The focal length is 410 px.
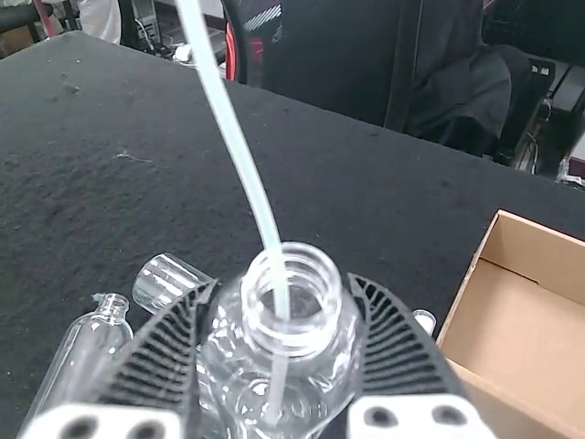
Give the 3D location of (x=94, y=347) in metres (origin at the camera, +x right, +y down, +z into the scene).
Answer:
(-0.112, 0.077, 0.242)

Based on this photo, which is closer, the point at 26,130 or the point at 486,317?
the point at 486,317

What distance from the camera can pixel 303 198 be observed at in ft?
1.230

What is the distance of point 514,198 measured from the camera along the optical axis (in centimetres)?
37.5

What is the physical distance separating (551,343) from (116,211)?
13.75 inches

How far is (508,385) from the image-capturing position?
0.860 feet

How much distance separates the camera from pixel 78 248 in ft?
1.097

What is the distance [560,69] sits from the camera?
141.7 cm

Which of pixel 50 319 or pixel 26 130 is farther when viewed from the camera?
pixel 26 130

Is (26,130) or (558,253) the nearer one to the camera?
(558,253)

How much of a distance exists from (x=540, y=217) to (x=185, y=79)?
0.417 m

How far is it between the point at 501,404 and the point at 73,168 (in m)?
0.392

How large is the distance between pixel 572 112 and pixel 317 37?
1170mm

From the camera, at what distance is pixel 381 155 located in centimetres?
41.6

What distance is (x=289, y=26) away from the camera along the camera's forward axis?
75.8cm

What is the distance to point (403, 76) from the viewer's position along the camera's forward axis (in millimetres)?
699

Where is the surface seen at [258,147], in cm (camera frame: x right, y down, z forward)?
(-2.9, -6.9, 42.5)

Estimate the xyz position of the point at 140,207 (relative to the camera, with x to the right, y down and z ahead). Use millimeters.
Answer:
(-129, -6, 365)

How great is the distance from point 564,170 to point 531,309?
1247mm

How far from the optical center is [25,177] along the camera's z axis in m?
0.391

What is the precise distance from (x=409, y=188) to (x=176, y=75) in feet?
1.063
